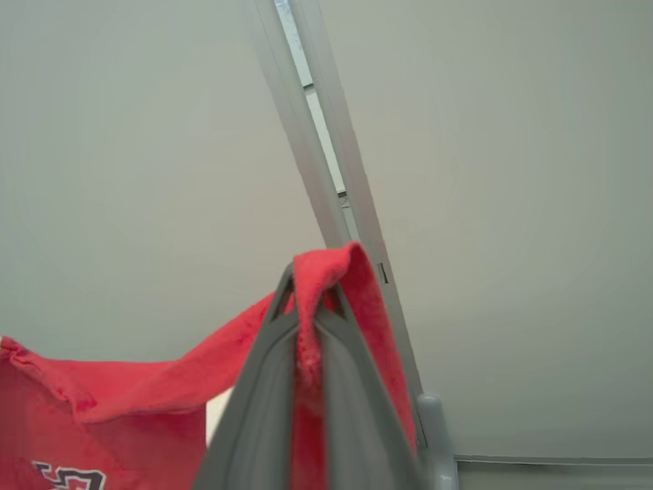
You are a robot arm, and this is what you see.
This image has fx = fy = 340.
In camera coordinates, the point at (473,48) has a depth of 36.6 centimeters.
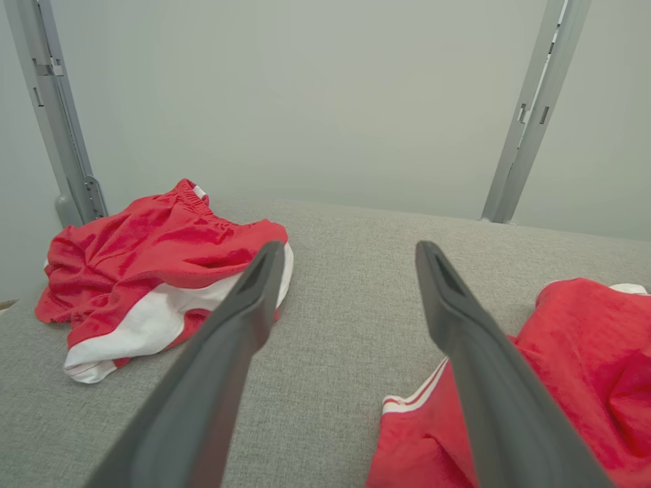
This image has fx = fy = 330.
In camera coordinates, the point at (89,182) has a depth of 81.0 centimeters.
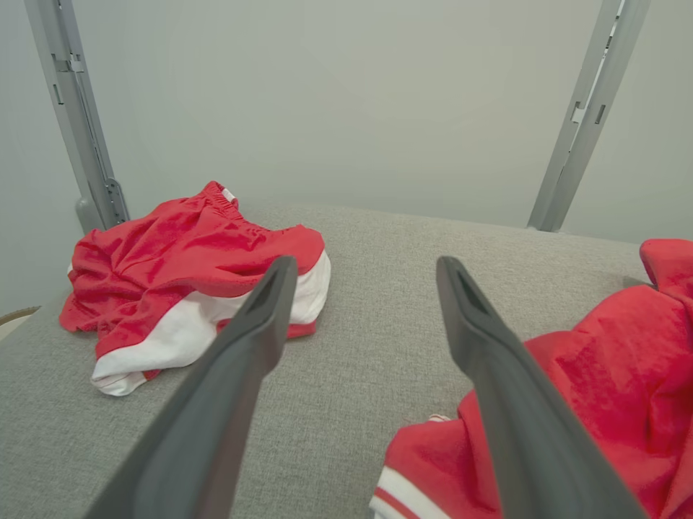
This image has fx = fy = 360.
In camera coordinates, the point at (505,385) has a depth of 6.8 centimeters.
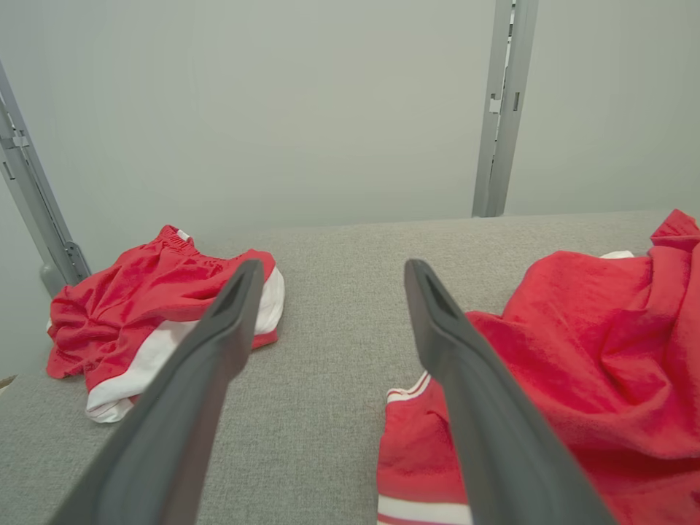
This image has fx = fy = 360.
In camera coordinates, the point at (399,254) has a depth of 41.4 centimeters.
